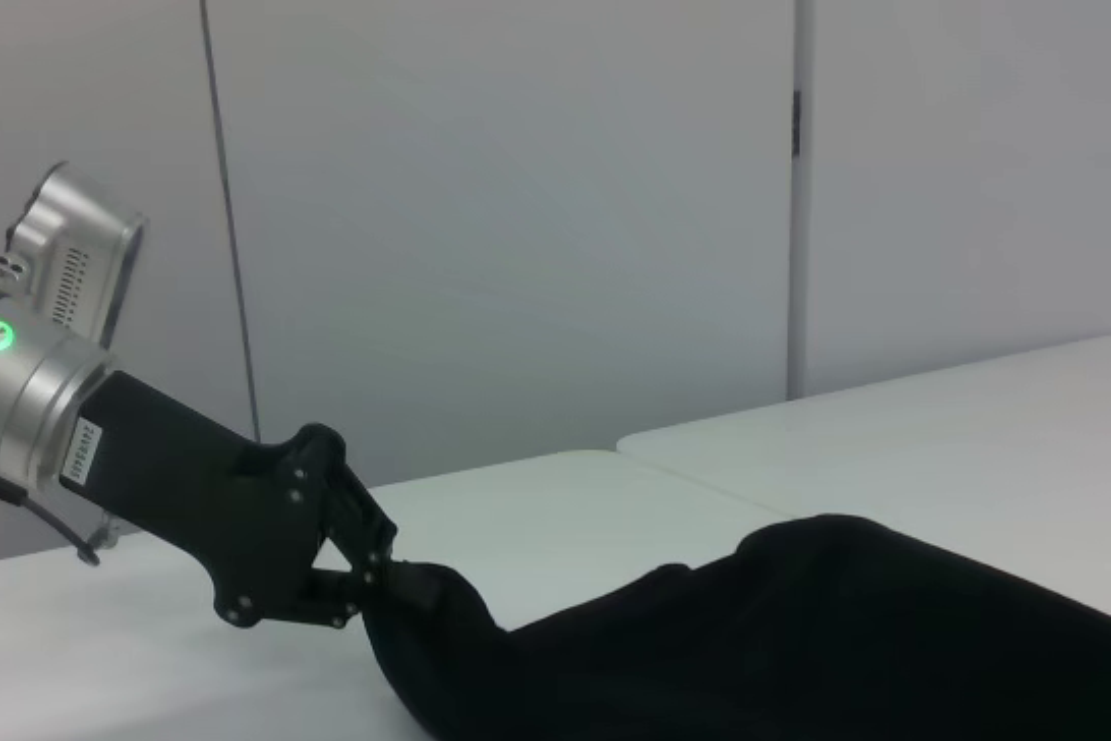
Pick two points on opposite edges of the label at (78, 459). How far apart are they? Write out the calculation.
True span ≈ 2.0 cm
Endpoints: (71, 481), (91, 424)
Span in the image = √((91 − 71)² + (481 − 424)²) = 60 px
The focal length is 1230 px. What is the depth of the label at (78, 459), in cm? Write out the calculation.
Distance from the camera = focal length × true span / span in the image = 1230 × 2.0 / 60 = 41.0 cm
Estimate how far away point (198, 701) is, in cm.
48.4
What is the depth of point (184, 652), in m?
0.530
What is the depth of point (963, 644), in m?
0.461
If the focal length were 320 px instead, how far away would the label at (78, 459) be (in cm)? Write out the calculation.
Distance from the camera = focal length × true span / span in the image = 320 × 2.0 / 60 = 10.7 cm
